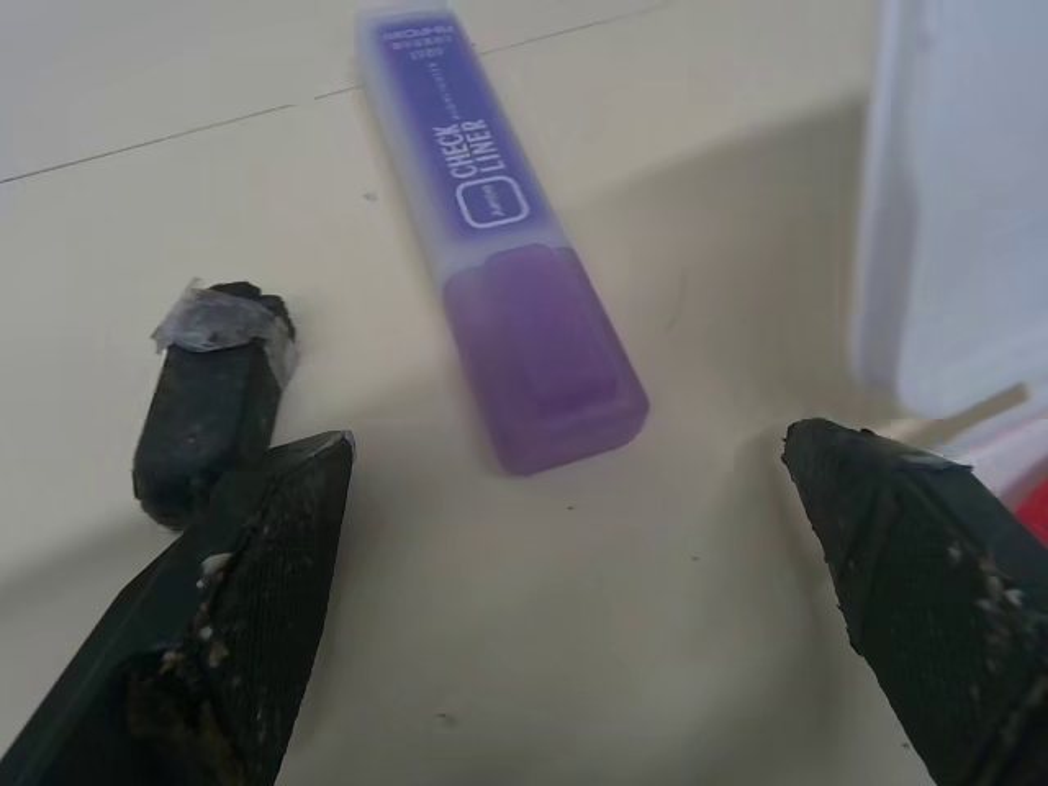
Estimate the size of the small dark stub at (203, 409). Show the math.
Real span ≈ 4.2 cm
Edges: (164, 526), (247, 283)
Span in pixels = √((247 - 164)² + (526 - 283)²) = 257 px
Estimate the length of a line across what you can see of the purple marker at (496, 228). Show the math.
Real span ≈ 2.5 cm
Edges: (426, 255), (549, 209)
Span in pixels = √((549 - 426)² + (255 - 209)²) = 131 px
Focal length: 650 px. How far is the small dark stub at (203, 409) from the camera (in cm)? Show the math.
Distance = focal length · real span / span in pixels = 650 · 4.2 / 257 = 10.6 cm
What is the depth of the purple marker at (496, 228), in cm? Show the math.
Distance = focal length · real span / span in pixels = 650 · 2.5 / 131 = 12.4 cm
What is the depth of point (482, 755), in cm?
9.4
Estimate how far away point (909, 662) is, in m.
0.071
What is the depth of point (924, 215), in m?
0.079
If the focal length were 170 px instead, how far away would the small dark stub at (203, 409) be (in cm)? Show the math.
Distance = focal length · real span / span in pixels = 170 · 4.2 / 257 = 2.8 cm
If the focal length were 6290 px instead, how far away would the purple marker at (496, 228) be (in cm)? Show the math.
Distance = focal length · real span / span in pixels = 6290 · 2.5 / 131 = 120.0 cm
